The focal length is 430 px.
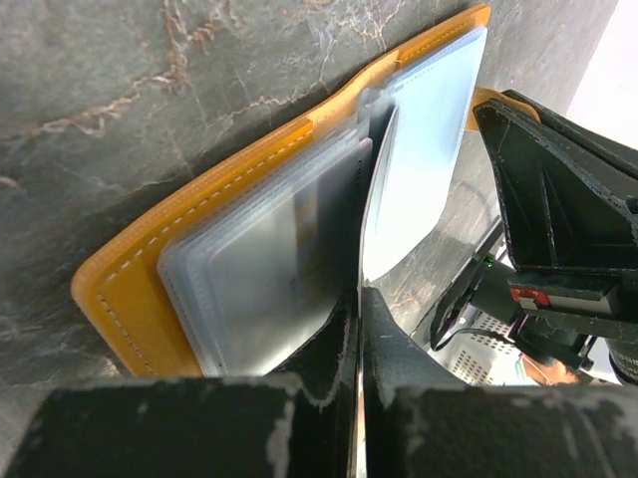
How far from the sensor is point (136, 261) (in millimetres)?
76

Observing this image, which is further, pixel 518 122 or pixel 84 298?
pixel 518 122

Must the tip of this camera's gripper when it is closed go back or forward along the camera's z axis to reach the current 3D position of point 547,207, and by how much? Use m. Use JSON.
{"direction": "forward", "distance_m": 0.030}

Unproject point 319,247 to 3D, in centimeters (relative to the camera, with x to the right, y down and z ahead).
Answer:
(0.0, 0.2, 12.0)

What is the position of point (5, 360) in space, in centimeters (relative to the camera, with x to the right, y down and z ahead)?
(-5.0, 2.0, 7.5)

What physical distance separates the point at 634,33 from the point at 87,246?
2.217ft

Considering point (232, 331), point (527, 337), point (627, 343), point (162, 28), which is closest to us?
point (162, 28)

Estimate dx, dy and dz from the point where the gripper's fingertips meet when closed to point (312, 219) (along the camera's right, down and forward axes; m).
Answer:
(-0.016, -0.024, -0.038)

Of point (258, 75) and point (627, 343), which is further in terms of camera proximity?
point (627, 343)

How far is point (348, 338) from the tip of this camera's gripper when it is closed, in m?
0.054

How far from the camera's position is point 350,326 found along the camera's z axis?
0.340ft

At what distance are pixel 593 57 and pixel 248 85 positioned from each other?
644 millimetres

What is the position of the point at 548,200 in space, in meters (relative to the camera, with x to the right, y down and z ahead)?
(0.100, -0.017, 0.178)

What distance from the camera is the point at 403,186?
15.8 cm

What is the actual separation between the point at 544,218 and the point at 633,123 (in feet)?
1.742

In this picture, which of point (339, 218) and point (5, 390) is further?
point (339, 218)

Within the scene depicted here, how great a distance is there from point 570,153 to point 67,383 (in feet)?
0.586

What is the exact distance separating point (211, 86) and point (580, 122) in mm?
678

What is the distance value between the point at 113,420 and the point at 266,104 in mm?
73

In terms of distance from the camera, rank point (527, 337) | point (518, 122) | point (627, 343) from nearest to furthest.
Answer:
point (627, 343)
point (518, 122)
point (527, 337)

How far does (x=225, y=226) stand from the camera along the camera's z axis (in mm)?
86

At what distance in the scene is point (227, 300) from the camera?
94mm

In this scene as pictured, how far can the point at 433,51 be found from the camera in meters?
0.133

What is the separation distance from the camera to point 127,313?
0.257ft

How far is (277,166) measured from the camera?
0.096 meters

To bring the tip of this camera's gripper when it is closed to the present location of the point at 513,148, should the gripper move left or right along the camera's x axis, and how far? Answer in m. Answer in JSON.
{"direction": "right", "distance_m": 0.073}

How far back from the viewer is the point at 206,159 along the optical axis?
0.287ft
